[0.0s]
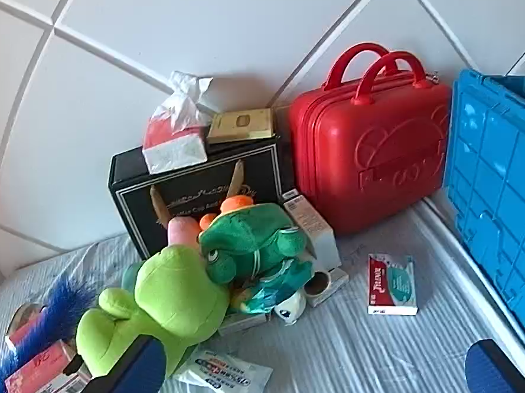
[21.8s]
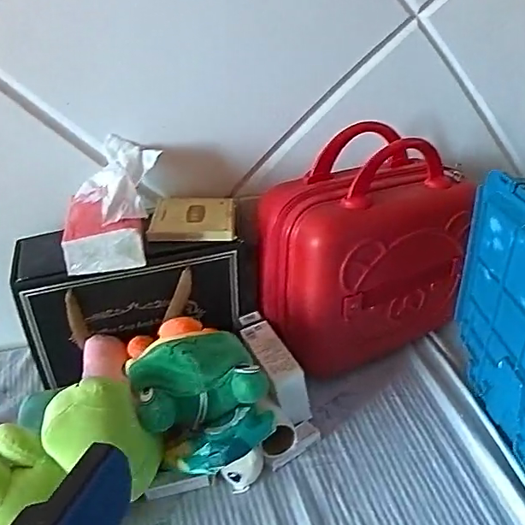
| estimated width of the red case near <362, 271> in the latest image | 0.305 m |
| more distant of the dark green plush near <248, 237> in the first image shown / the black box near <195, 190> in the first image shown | the black box |
